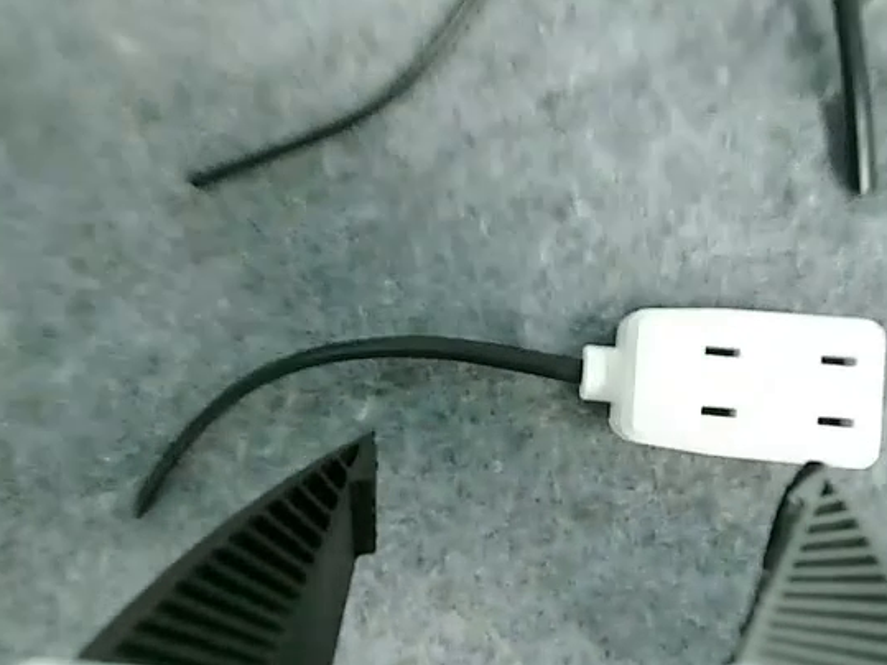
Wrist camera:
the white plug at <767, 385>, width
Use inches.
1.1 inches

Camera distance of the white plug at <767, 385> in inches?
5.7 inches

